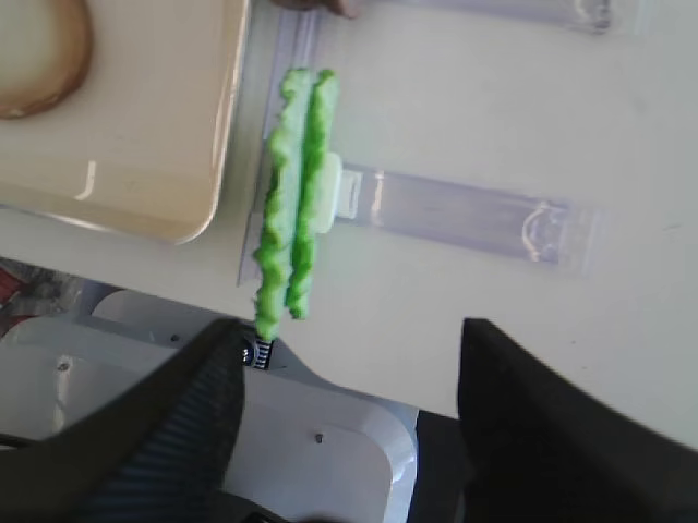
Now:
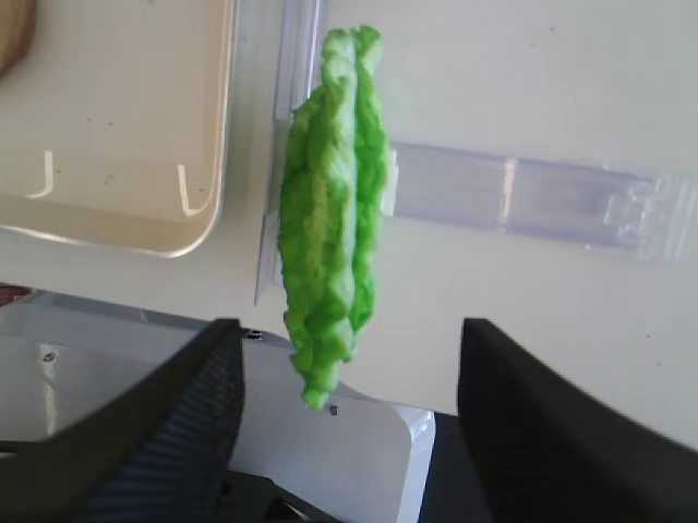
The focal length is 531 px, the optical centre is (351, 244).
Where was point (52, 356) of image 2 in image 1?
[67, 366]
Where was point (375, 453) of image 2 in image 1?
[356, 487]
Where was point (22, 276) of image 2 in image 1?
[53, 260]
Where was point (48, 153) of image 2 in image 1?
[92, 162]
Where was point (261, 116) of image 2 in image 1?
[256, 140]
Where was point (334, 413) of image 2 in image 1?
[319, 441]
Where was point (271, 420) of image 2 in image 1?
[259, 444]
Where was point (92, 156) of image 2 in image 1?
[121, 165]
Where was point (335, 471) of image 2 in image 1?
[316, 502]
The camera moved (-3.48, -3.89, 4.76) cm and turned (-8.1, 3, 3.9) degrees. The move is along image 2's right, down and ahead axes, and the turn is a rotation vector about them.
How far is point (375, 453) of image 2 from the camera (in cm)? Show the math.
Same point in image 1: (356, 487)
Lens distortion: small
With the camera's turn undone = (356, 487) rotated by (8.1, -3, -3.9) degrees = (342, 401)
Parallax in y = 401 - 453 = -52 px
Pixels from centre = 401 - 244 = 157 px
Depth = (focal length * move down - pixels from centre * move ahead) / parallax = (531 * (-3.89) - 157 * 4.76) / (-52) = (-2065.59 - 747.32) / (-52) = -2812.91 / (-52) = 54.1 cm
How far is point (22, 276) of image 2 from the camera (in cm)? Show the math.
Same point in image 1: (53, 260)
Lens distortion: small
With the camera's turn undone = (53, 260) rotated by (8.1, -3, -3.9) degrees = (14, 206)
Parallax in y = 206 - 276 = -70 px
Pixels from centre = 206 - 244 = -38 px
Depth = (focal length * move down - pixels from centre * move ahead) / parallax = (531 * (-3.89) - (-38) * 4.76) / (-70) = (-2065.59 - (-180.88)) / (-70) = -1884.71 / (-70) = 26.9 cm
